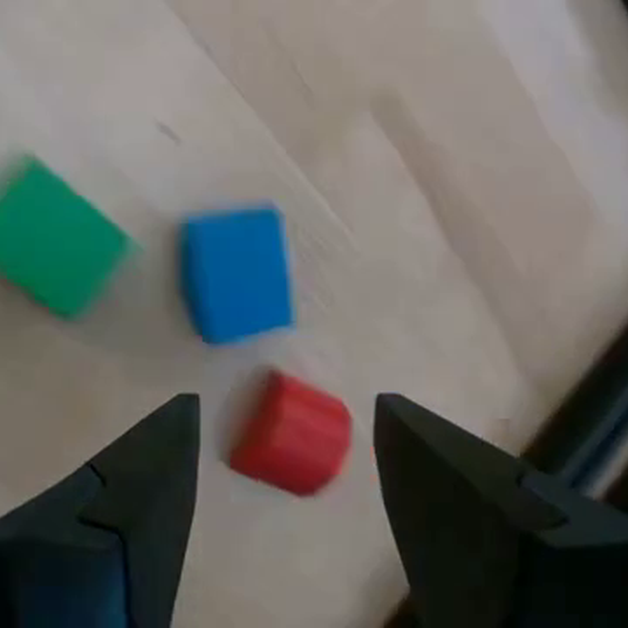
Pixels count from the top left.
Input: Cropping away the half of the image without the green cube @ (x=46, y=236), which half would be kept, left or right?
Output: left
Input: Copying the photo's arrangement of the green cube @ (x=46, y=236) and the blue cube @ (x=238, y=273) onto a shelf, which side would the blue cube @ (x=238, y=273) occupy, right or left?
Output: right
